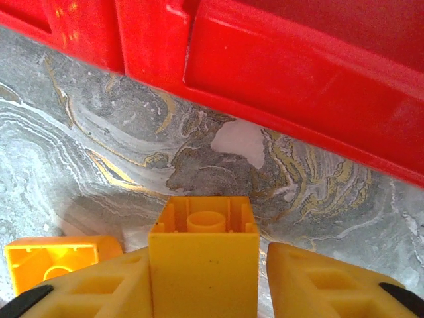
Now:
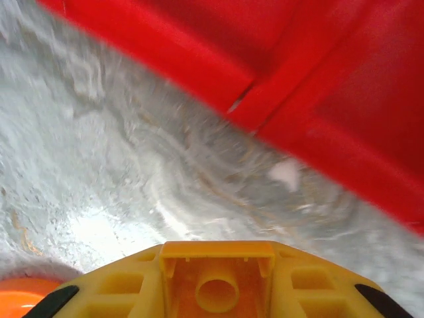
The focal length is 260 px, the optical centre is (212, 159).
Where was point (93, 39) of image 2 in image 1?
out of view
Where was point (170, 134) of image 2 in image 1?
[40, 106]
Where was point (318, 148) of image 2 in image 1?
[248, 77]
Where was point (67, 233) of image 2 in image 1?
out of view
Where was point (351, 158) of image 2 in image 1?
[325, 83]
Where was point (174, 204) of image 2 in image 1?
[75, 212]
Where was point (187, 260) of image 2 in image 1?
moved
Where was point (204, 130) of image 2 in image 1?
[90, 91]
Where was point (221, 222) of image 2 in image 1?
hidden
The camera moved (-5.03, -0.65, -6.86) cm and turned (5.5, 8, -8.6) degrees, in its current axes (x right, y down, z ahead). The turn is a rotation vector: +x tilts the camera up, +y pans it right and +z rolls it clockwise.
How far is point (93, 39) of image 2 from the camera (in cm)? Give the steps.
Same point in image 1: out of view, so can't triangulate
Depth ≈ 14.9 cm
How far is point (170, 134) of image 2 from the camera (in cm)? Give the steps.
Same point in image 1: (40, 106)
Lens distortion: small
Corrected for the turn = (40, 106) rotated by (-5.5, -8, 8.6) degrees = (-4, 97)
Parallax in x = -4 − 170 = -174 px
Pixels from centre = -4 − 212 = -216 px
Depth = (focal length × move right − pixels from centre × move ahead) ÷ parallax = (260 × (-5.03) − (-216) × (-6.86)) ÷ (-174) = (-1307.8 − 1481.76) ÷ (-174) = -2789.56 ÷ (-174) = 16.0 cm
